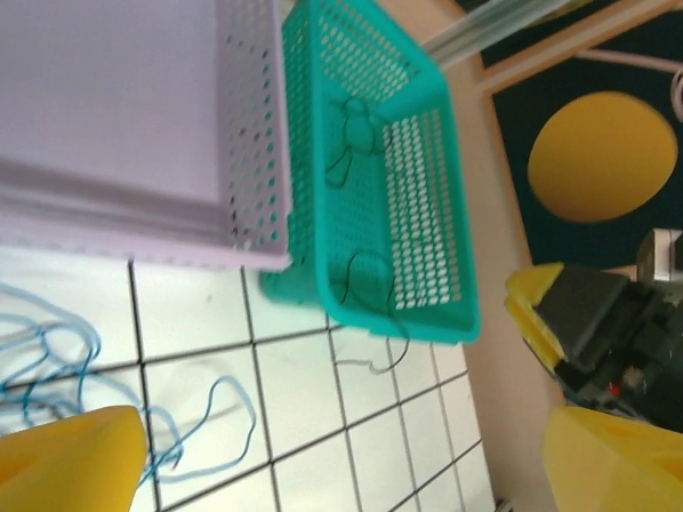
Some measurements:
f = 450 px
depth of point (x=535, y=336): 33.5 cm
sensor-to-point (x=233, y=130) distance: 39.5 cm
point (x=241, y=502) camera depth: 34.4 cm
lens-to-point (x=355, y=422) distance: 46.4 cm
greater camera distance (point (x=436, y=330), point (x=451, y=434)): Point (x=451, y=434)
